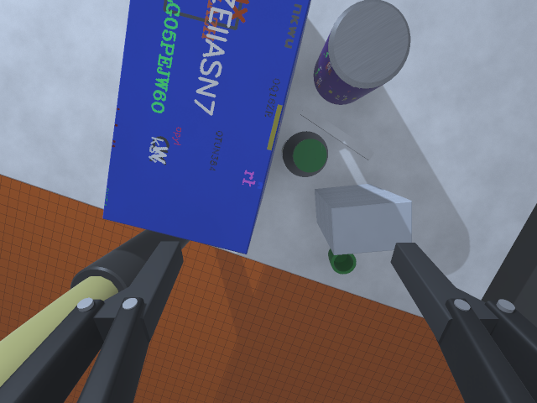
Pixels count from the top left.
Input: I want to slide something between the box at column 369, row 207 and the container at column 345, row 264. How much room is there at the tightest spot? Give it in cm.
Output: 3.5 centimetres
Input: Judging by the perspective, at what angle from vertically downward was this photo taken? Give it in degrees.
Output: 12 deg
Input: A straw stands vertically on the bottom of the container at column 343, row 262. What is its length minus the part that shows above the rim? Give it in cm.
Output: 2.7 centimetres
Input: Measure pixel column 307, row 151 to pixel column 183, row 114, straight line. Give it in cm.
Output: 12.3 centimetres
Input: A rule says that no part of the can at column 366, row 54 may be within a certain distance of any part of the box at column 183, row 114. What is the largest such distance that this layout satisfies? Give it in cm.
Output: 2.4 centimetres
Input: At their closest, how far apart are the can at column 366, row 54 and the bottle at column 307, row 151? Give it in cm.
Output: 5.1 centimetres
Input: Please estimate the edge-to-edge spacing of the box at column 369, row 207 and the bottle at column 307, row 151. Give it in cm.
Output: 3.2 centimetres
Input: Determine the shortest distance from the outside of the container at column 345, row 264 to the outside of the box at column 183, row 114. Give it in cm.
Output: 12.6 centimetres
